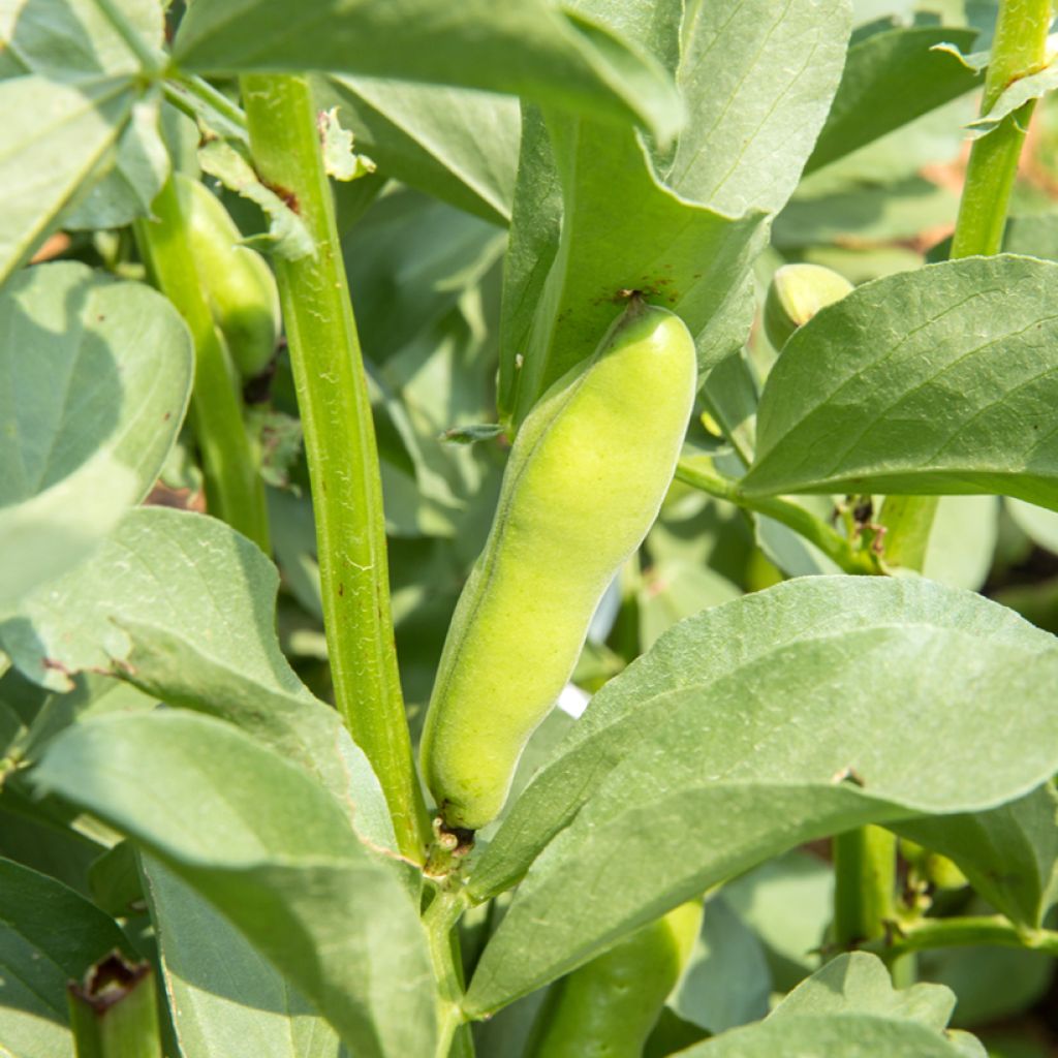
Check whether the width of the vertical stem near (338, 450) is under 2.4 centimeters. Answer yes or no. yes
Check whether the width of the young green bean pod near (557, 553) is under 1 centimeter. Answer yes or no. no
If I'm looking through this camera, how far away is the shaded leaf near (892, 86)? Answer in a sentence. The estimated depth of the shaded leaf near (892, 86) from the camera is 48.2 centimeters.
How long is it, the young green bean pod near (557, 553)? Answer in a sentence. The real-world length of the young green bean pod near (557, 553) comes to approximately 9.1 centimeters.
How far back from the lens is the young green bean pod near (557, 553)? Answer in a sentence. The range from the camera to the young green bean pod near (557, 553) is 34.5 centimeters.
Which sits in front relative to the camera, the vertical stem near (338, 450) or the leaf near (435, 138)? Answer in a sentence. Between the vertical stem near (338, 450) and the leaf near (435, 138), the one closer to the camera is the vertical stem.
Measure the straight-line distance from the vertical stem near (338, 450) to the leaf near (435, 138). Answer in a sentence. Between the vertical stem near (338, 450) and the leaf near (435, 138), the distance is 12.7 centimeters.
